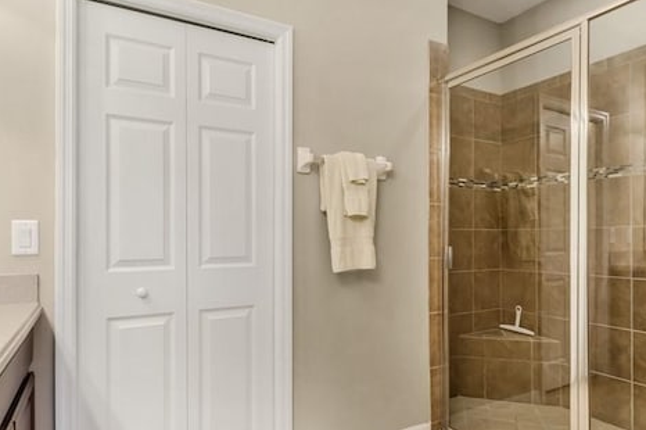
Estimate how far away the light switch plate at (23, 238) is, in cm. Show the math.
Edges: (24, 219), (24, 255)
True size ≈ 12.5 cm
Size in the image = 255 - 219 = 36 px
Focal length ≈ 440 px
Distance = focal length * true size / size in the image = 440 * 12.5 / 36 = 152.8 cm
